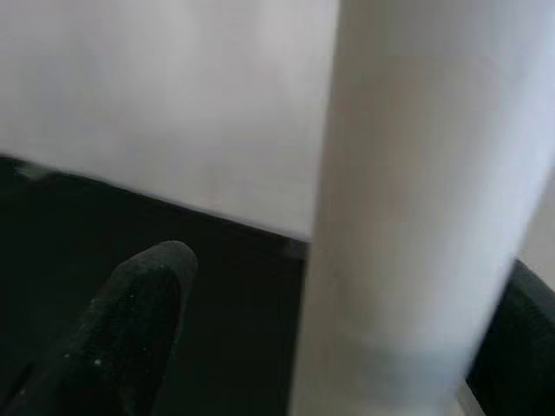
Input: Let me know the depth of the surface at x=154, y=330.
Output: 2.8 inches, roughly.
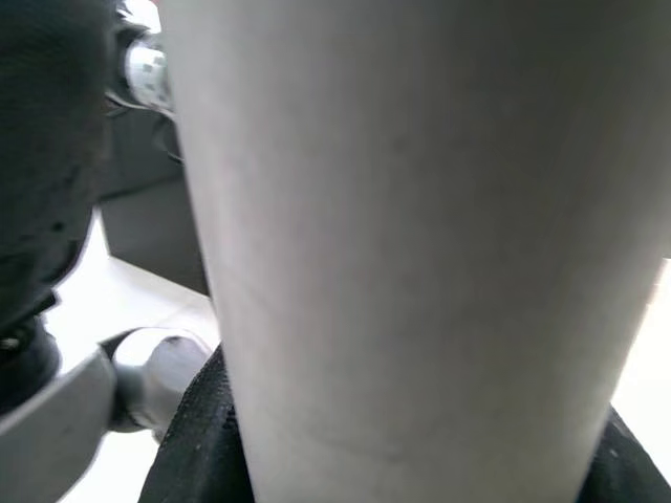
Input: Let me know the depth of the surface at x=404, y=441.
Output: 2.2 inches, roughly.
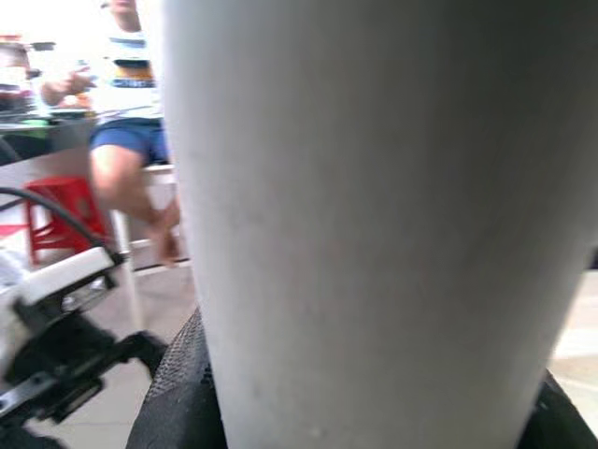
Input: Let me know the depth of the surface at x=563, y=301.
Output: 2.2 inches, roughly.
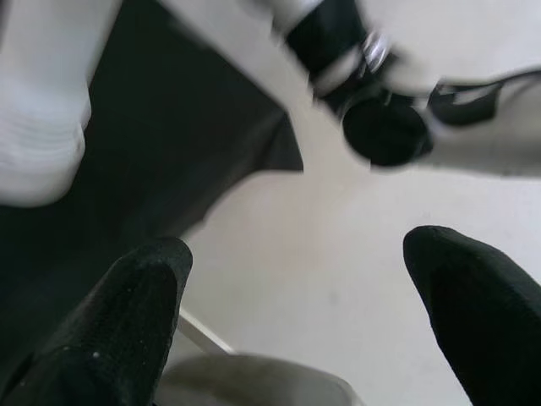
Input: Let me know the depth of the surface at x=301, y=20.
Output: 10.1 inches, roughly.
